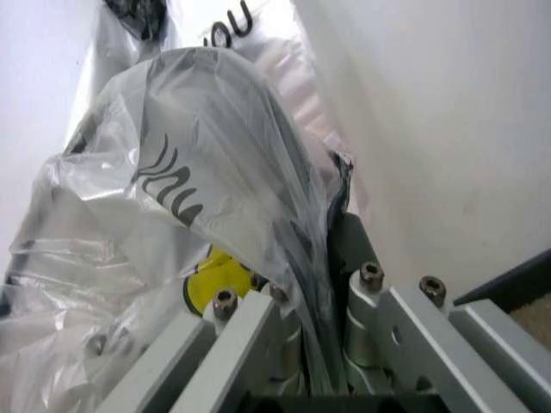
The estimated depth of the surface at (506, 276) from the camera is 43.6cm.
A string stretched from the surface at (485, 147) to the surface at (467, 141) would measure 2.8cm.
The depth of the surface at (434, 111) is 40.0cm.
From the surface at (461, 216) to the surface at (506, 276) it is 10.8cm.
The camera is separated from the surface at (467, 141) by 40.5cm.
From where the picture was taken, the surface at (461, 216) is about 42.4cm away.
